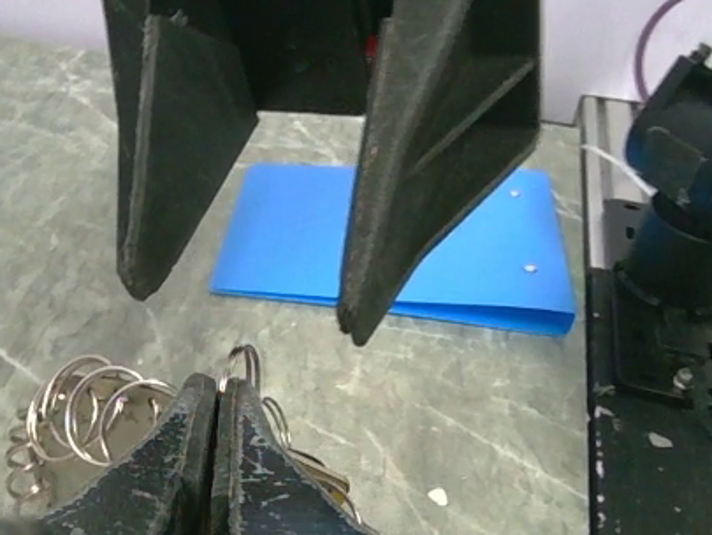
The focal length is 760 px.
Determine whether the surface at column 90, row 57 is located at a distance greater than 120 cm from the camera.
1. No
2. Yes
1. No

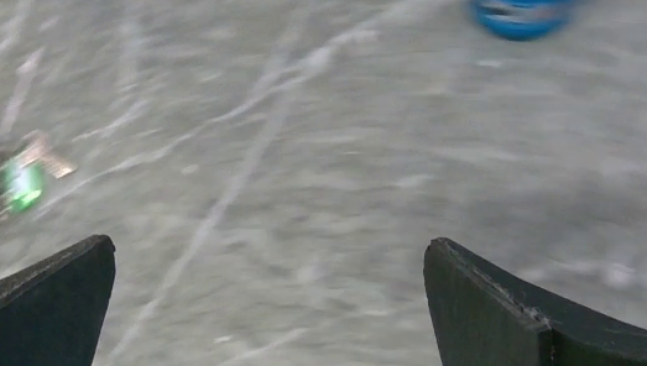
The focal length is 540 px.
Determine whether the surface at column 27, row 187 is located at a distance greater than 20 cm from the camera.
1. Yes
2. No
1. Yes

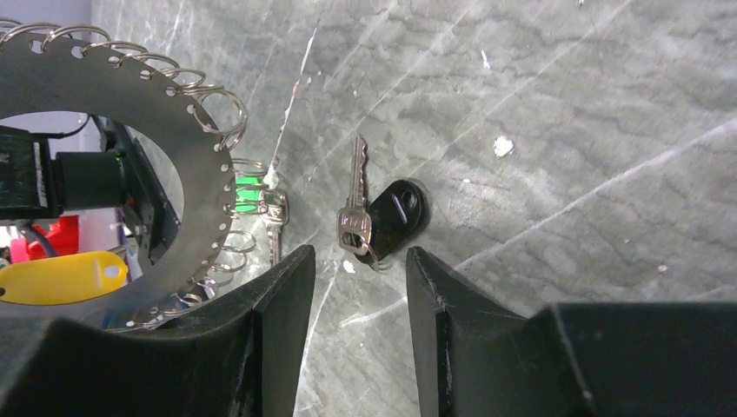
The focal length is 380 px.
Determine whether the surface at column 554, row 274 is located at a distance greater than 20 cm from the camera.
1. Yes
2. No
2. No

